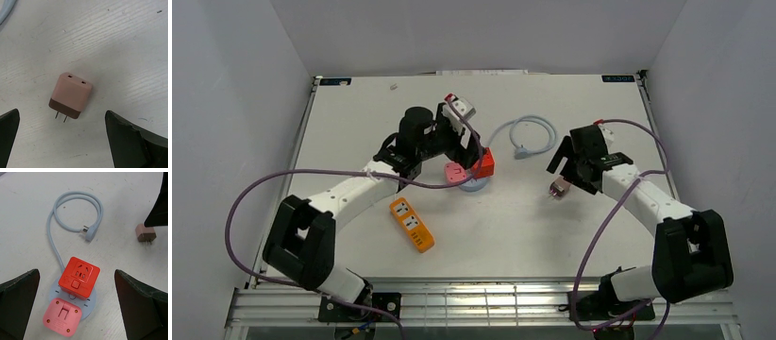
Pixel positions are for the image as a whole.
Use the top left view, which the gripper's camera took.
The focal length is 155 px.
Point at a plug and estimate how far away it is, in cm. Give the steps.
Pixel: (70, 96)
Edges: (62, 113), (78, 77)
Span in pixels = √((78 − 62)² + (113 − 77)²) = 39 px
Real span ≈ 4.9 cm
Distance from the camera = focal length × real span ÷ span in pixels = 155 × 4.9 ÷ 39 = 19.5 cm
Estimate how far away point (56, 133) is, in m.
0.235
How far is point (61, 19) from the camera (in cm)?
18.3
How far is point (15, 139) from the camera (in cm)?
25.8
